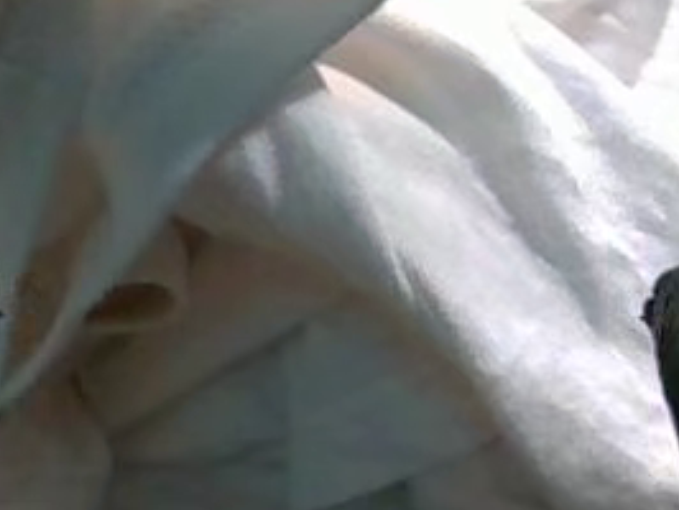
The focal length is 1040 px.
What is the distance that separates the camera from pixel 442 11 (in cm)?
15.2

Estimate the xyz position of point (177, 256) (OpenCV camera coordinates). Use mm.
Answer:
(-26, 0, 164)

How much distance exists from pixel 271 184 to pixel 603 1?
0.08 meters

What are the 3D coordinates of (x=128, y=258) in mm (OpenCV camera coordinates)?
(-28, 0, 133)

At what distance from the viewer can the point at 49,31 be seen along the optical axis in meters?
0.13

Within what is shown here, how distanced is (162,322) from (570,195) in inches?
2.78

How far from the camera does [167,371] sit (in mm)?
180

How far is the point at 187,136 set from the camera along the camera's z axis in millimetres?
122

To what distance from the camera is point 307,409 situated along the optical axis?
171 millimetres

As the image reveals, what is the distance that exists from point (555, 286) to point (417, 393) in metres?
0.03

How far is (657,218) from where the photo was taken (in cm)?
15.8

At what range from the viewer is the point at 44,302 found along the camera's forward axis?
5.84 inches

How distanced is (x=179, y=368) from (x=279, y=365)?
0.02 meters

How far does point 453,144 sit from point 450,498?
58 millimetres

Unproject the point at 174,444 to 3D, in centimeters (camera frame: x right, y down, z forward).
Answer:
(-3.1, 3.5, 18.8)

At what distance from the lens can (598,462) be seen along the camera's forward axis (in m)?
0.15

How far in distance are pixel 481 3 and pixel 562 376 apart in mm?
57

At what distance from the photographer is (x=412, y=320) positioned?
14.5cm
